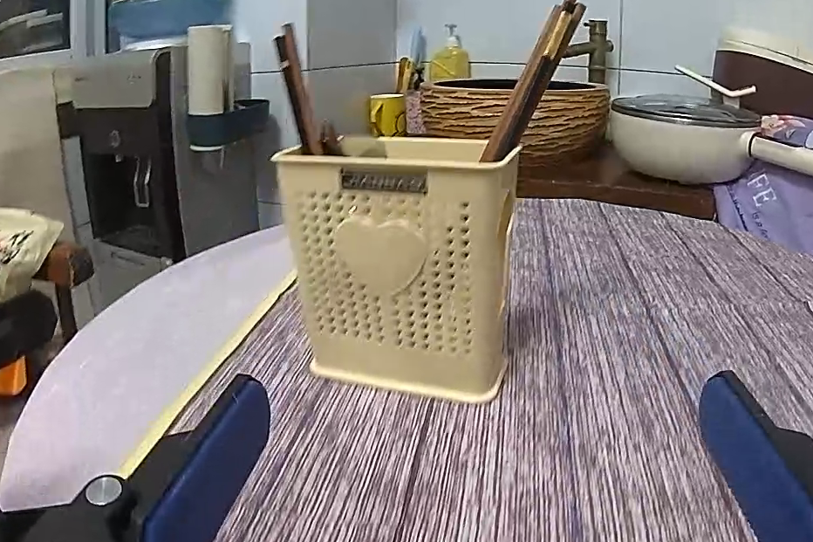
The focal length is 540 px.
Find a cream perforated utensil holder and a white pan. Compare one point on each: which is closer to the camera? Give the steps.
Cream perforated utensil holder: at (397, 227), depth ≈ 29.9 cm
White pan: at (688, 140), depth ≈ 81.5 cm
Depths: 29.9 < 81.5
Closer to the camera: cream perforated utensil holder
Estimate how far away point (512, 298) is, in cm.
47.2
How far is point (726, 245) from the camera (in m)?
0.595
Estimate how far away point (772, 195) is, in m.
0.779
